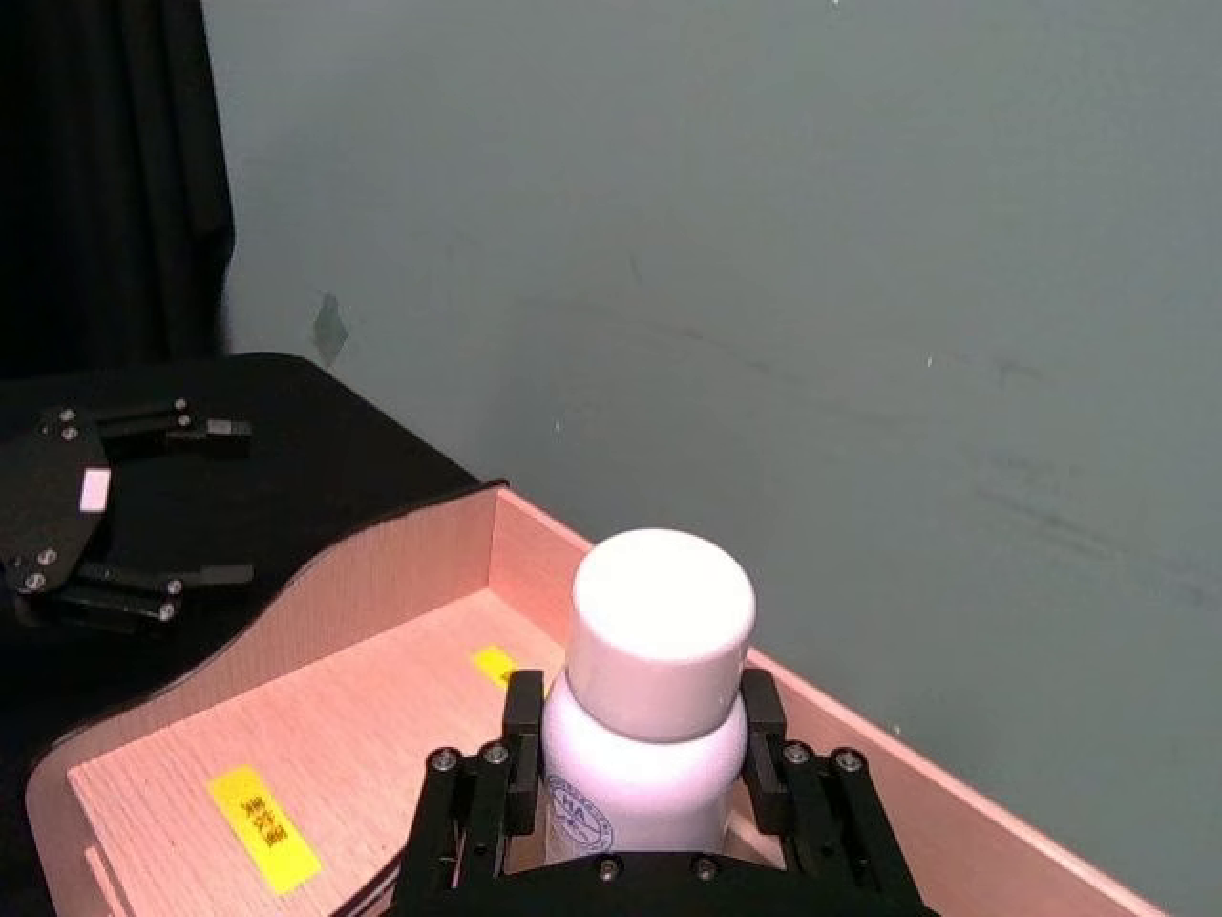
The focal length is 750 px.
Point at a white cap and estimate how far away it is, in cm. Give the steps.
Location: (663, 602)
Edge pixels: (633, 735), (679, 532)
Apparent span = sqrt((679 - 633)^2 + (735 - 532)^2) = 208 px
Physical span: about 3.8 cm
Depth = focal length * physical span / apparent span = 750 * 3.8 / 208 = 13.7 cm
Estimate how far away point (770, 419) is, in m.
0.421
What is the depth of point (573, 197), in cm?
48.4
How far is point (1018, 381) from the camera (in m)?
0.327
